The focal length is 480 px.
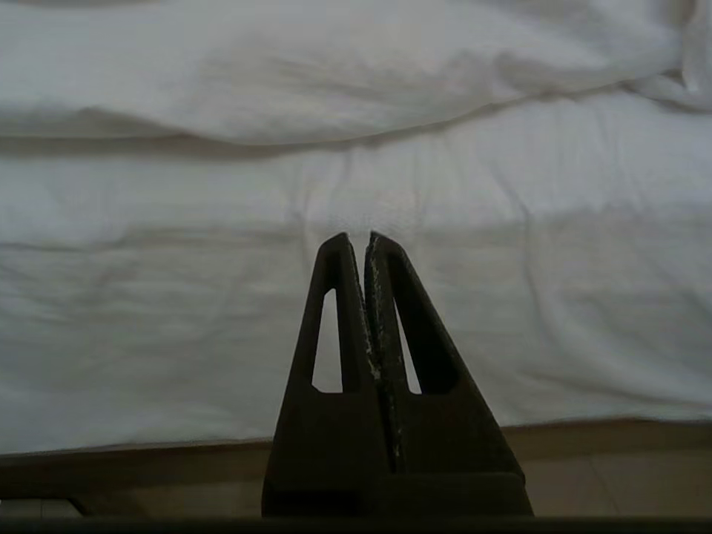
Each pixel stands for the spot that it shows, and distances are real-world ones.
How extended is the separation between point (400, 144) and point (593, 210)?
14.0cm

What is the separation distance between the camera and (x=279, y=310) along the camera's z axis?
33.2 centimetres

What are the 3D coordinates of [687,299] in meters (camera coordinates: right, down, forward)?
(0.249, 0.024, 0.371)

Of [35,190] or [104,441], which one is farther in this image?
[104,441]

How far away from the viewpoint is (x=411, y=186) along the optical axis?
315mm

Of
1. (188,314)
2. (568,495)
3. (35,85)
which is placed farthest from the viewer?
(568,495)

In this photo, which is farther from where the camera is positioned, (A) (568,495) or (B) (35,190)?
(A) (568,495)

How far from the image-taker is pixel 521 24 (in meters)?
0.316

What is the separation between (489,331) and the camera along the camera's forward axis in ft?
1.206

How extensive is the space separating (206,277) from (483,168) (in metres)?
0.199

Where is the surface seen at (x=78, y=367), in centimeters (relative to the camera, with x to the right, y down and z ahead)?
(-21.6, 7.8, 35.5)

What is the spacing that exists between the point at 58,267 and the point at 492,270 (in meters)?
0.289

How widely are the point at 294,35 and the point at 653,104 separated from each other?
27.1 cm

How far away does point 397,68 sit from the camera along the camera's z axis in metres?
0.293

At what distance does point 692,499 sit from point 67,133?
94.6 centimetres

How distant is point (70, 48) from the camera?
253 mm

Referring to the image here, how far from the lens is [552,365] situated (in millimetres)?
394

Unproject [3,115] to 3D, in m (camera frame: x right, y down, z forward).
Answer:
(-0.195, -0.084, 0.251)

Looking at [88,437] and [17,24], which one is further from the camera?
[88,437]

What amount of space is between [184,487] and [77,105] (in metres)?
0.596

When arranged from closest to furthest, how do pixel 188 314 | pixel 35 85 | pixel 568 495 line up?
pixel 35 85
pixel 188 314
pixel 568 495

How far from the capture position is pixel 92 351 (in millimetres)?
347

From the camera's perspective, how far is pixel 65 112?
0.837ft
